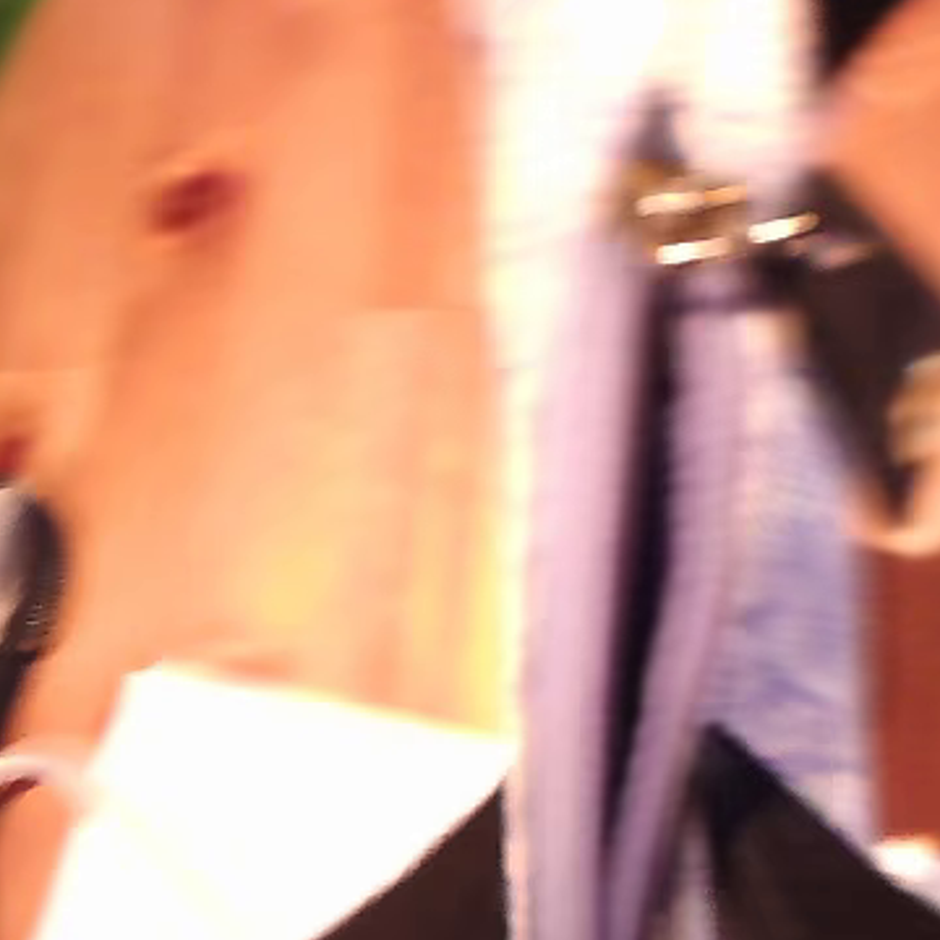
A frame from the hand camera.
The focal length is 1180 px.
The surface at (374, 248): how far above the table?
0.000m
